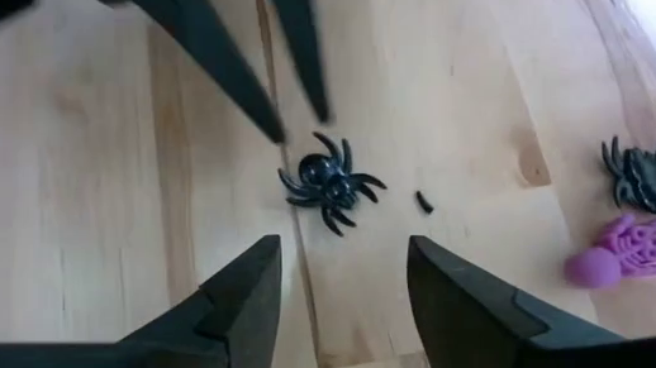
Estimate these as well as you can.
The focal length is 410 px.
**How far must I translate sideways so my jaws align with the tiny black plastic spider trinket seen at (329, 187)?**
0.2 in to the left

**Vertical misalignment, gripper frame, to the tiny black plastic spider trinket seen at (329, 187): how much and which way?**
0.3 in up

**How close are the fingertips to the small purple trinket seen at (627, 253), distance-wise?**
3.3 in

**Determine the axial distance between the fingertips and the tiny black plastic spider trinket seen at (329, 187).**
1.3 in

